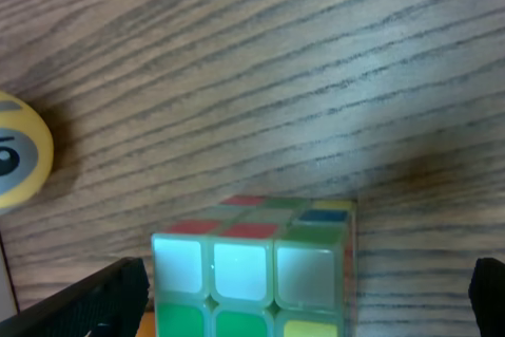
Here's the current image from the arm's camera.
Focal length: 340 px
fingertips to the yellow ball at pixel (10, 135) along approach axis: 5.4 centimetres
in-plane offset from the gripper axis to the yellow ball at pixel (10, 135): Left by 11.8 centimetres, up by 2.0 centimetres
